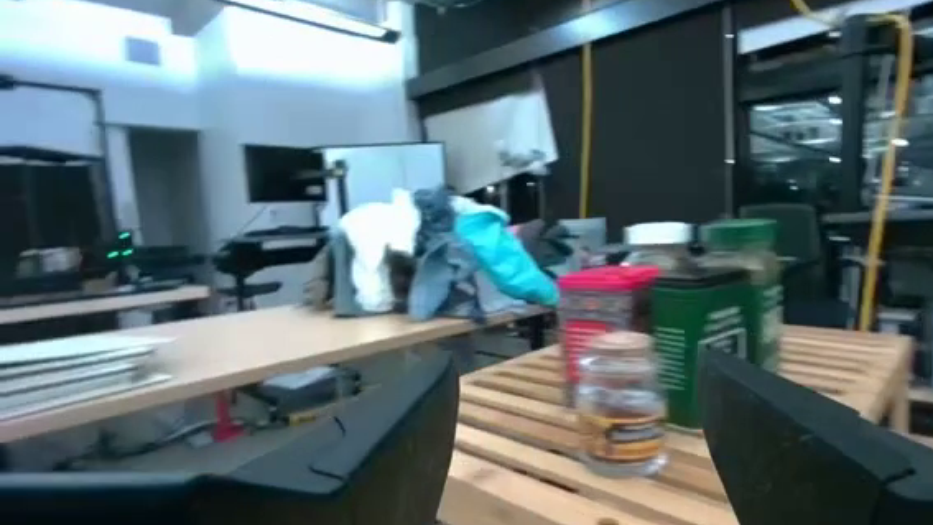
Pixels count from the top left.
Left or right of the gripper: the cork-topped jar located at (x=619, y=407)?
right
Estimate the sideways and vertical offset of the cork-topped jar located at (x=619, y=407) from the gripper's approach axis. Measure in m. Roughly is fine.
right: 0.03m; down: 0.08m
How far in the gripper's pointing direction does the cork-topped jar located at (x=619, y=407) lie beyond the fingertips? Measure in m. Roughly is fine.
0.11m
